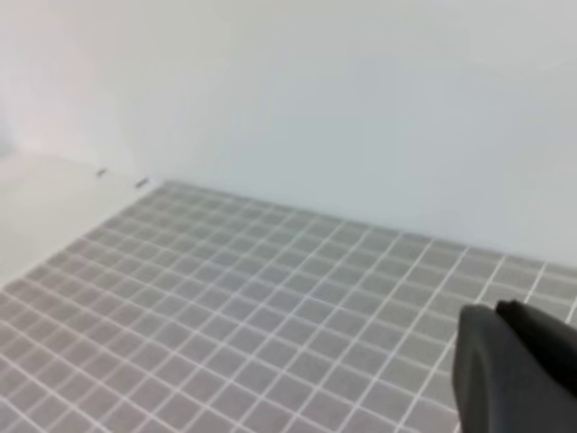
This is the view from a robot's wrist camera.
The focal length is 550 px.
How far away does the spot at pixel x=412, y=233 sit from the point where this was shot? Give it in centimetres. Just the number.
75.6
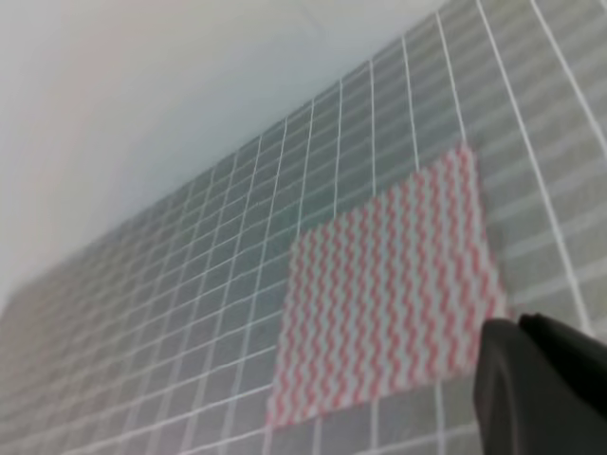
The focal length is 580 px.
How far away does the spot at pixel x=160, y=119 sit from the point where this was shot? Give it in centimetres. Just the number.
80.9
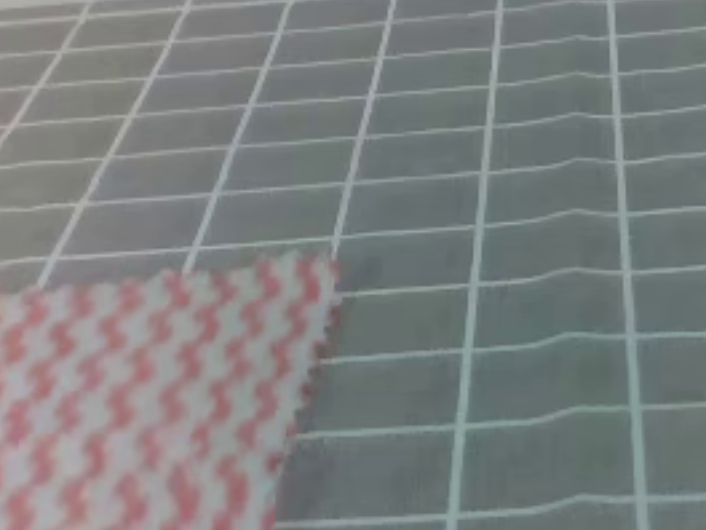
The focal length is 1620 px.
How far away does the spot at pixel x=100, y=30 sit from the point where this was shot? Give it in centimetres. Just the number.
68.0
